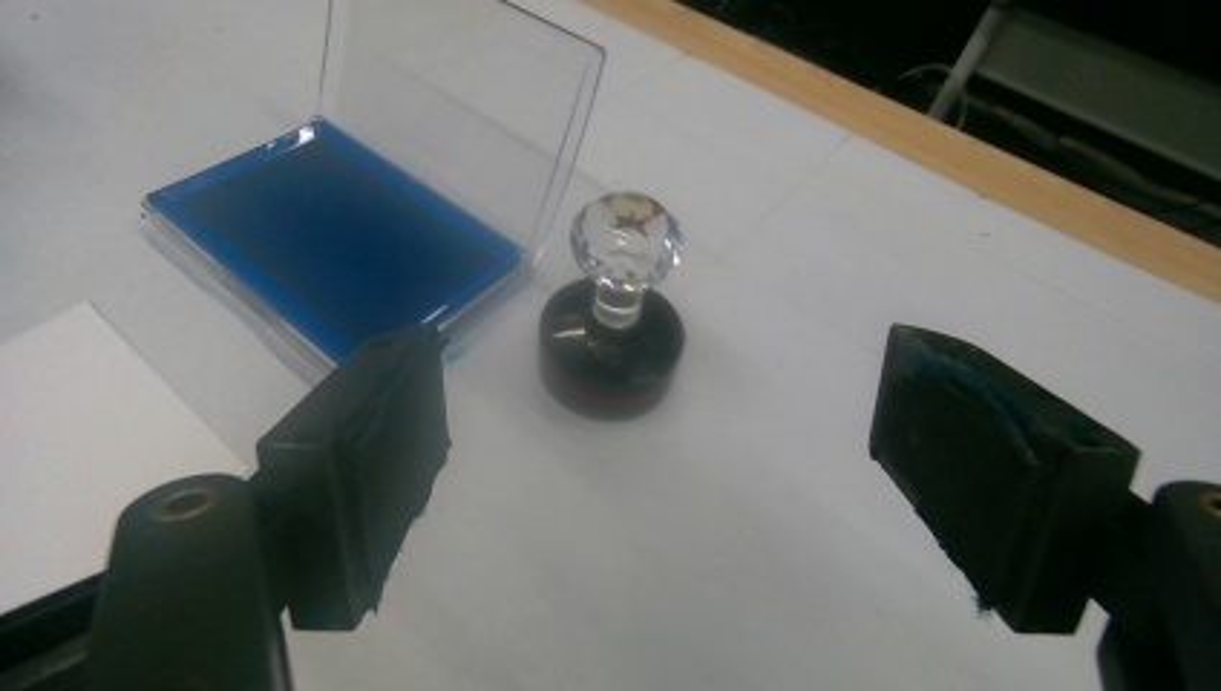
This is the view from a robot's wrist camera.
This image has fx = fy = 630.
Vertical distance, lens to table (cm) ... 19.5
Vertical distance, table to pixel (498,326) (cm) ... 0.0
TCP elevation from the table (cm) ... 10.4
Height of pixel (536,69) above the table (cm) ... 7.3
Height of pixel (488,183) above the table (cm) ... 2.6
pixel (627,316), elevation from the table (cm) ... 3.3
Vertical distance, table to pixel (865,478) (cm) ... 0.0
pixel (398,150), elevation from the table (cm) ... 1.6
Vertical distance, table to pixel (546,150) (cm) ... 4.9
